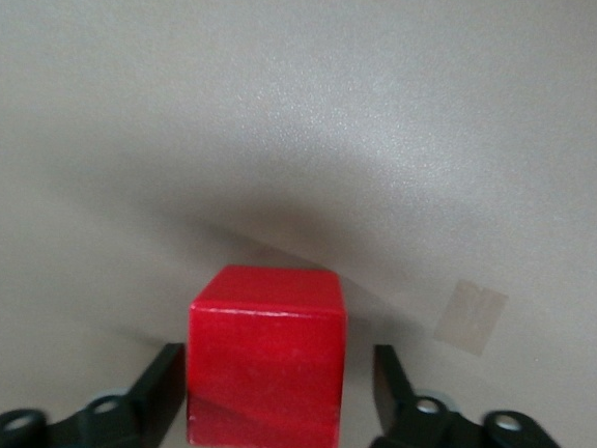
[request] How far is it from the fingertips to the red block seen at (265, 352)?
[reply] 4.9 cm from the fingertips.
